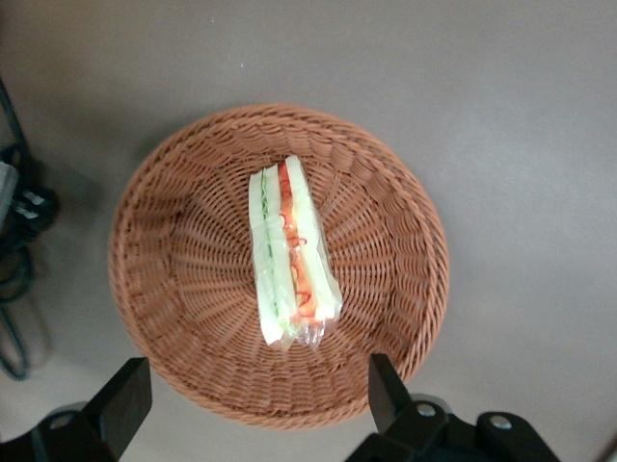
Point to a sandwich, then give the depth in cm.
(290,252), 26.1 cm
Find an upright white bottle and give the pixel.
No upright white bottle in view.
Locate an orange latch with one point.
Not in this picture.
